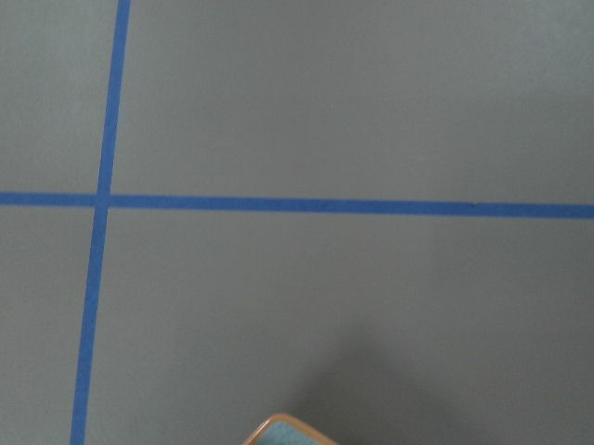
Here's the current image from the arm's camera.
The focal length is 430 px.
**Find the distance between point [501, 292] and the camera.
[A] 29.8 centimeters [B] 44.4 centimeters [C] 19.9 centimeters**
A

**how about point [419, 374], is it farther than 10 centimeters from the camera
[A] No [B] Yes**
B

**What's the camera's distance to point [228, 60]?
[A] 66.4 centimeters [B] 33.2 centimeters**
B

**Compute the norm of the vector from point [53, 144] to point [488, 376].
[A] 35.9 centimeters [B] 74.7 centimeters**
A

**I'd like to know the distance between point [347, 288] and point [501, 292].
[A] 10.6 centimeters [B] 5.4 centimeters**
A

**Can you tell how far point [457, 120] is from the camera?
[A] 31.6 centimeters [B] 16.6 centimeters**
A

